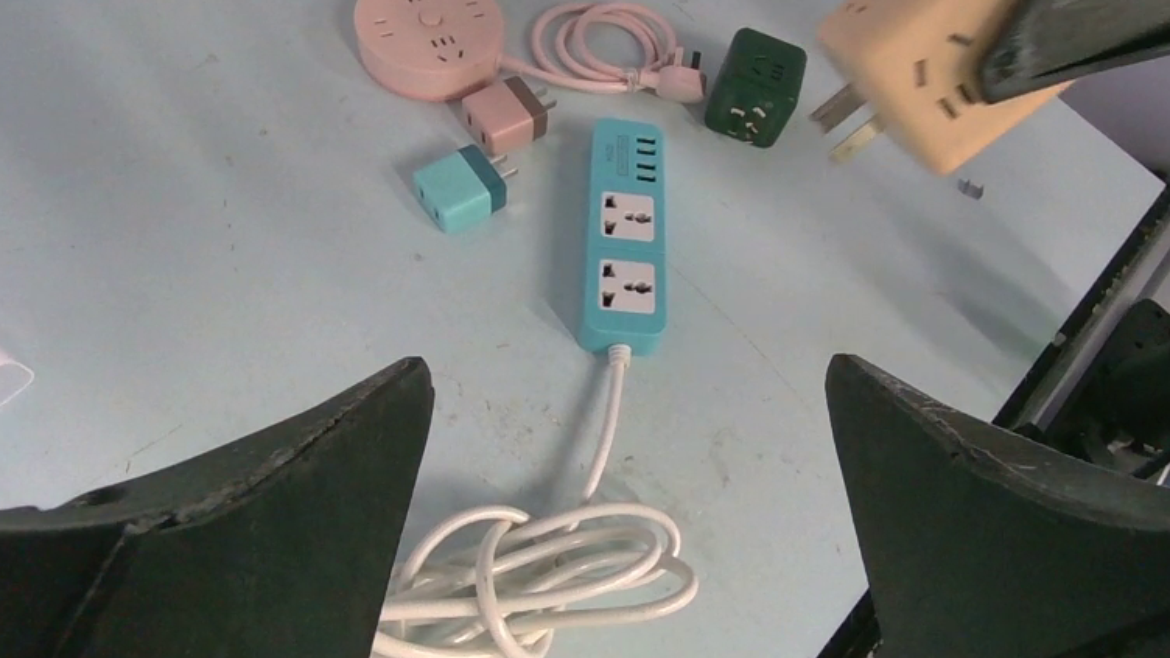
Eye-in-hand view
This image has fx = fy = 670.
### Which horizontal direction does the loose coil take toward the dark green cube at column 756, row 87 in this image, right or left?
right

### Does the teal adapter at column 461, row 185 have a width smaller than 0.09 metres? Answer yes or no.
yes

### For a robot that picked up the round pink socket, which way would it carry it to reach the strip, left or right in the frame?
right

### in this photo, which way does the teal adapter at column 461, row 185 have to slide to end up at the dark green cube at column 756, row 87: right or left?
right

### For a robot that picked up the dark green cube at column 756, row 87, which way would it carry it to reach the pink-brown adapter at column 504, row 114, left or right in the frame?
left

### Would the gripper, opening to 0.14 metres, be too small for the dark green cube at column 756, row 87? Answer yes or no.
no

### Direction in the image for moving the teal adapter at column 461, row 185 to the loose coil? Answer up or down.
down

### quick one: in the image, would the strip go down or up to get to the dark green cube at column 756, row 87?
up

